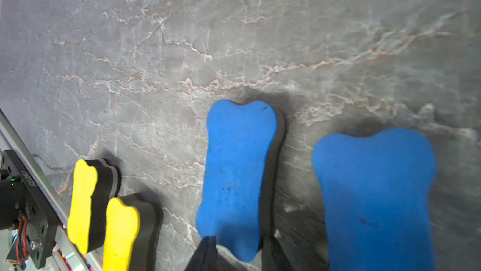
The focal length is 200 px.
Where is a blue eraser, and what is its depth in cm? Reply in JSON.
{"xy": [244, 128], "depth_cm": 9.2}
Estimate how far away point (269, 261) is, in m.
0.079
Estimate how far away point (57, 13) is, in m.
0.247
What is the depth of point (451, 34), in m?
0.074
